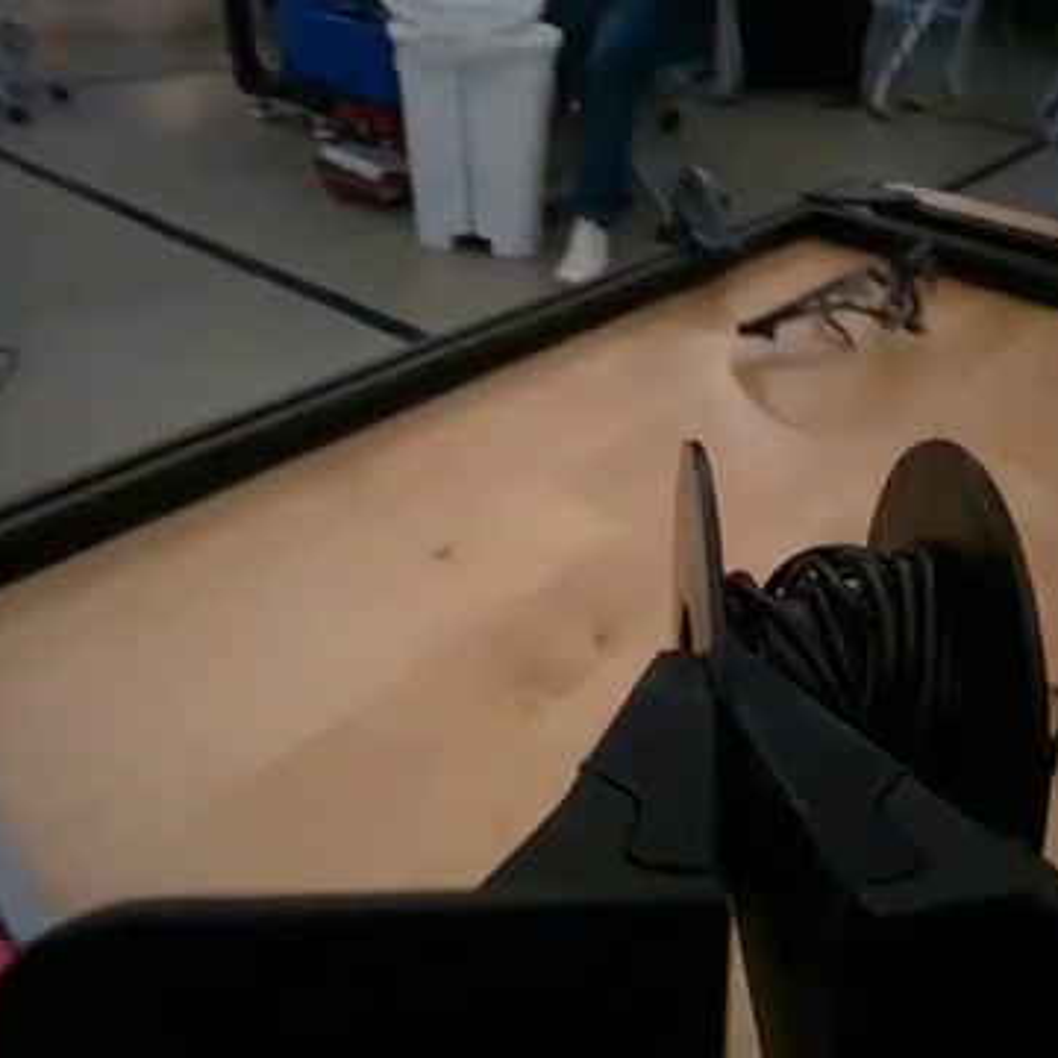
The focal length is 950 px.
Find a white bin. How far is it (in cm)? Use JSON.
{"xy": [477, 77], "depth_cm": 246.2}
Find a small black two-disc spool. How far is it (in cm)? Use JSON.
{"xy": [889, 621], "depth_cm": 13.9}
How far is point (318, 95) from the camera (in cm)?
317.3
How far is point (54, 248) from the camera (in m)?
2.644
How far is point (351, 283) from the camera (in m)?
2.557
